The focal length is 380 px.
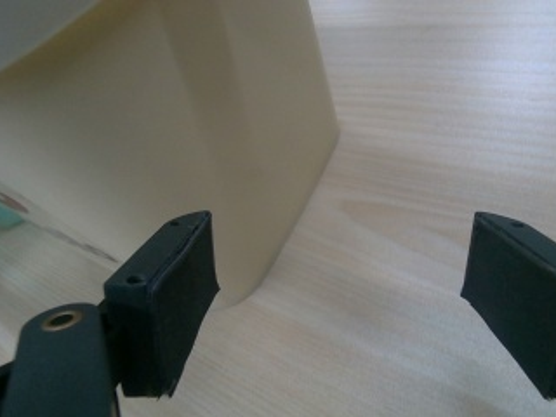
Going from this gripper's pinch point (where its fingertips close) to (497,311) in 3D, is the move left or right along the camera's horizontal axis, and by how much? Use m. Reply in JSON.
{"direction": "right", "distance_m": 0.033}

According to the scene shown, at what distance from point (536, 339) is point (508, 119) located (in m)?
0.16

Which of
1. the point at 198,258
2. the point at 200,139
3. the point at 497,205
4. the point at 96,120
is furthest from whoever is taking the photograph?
the point at 497,205

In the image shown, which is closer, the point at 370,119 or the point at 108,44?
the point at 108,44

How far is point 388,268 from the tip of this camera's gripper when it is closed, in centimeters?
6.6

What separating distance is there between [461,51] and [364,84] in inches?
2.56

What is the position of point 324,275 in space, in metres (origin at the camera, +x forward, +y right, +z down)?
(0.175, 0.022, 0.031)

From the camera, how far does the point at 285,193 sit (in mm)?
185

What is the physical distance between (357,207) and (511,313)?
0.12 metres

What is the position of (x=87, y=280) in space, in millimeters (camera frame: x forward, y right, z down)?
(232, -112, 43)

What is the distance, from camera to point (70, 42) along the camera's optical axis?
94 mm

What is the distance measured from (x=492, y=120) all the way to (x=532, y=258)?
0.486 ft

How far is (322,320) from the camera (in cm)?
16.3

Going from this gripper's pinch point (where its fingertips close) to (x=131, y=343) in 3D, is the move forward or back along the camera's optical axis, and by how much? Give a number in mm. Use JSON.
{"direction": "back", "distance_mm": 42}

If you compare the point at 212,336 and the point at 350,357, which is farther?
the point at 212,336

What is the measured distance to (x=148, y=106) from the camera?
0.380 ft

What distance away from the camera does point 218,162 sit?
0.14 metres

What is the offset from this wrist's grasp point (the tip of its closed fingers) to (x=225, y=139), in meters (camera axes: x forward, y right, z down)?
(0.032, -0.037, -0.032)

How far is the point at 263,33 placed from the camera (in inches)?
5.83

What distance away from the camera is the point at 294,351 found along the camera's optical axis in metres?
0.16

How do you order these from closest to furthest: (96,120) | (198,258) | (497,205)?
(198,258)
(96,120)
(497,205)

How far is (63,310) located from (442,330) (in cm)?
12.9

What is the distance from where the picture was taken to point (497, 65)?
216mm

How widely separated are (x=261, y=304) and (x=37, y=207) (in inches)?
3.87

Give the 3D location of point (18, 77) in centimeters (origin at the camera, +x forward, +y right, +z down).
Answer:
(9.4, -6.1, -3.1)

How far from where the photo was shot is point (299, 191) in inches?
7.69

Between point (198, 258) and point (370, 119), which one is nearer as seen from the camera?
point (198, 258)
